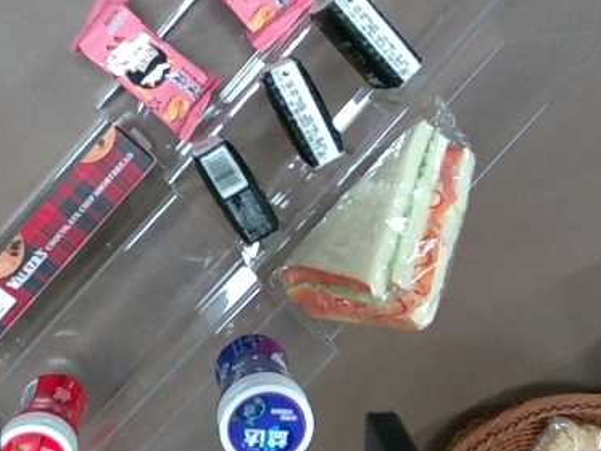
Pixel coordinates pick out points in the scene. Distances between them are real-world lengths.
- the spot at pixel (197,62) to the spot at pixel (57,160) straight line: 0.151 meters
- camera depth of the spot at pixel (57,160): 0.526 meters
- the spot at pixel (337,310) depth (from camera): 0.391 meters
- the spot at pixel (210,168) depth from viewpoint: 0.409 meters
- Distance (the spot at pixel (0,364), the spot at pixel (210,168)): 0.313 meters
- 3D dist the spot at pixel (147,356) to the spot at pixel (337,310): 0.255 meters
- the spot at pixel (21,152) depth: 0.518 meters
